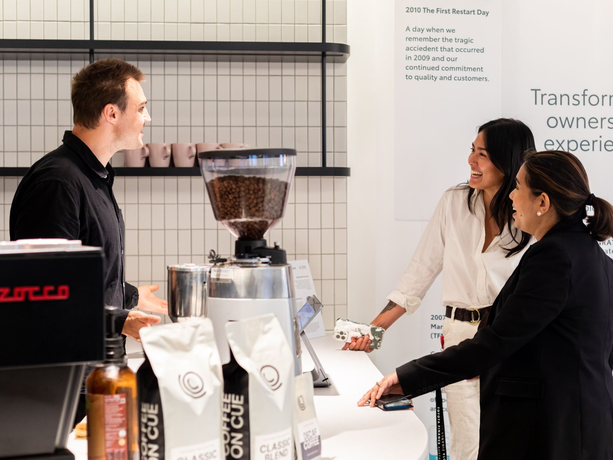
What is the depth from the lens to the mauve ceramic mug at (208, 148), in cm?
272.7
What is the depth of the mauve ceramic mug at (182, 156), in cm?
279.9
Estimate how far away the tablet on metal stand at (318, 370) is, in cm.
190.9
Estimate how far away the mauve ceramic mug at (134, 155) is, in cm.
281.8
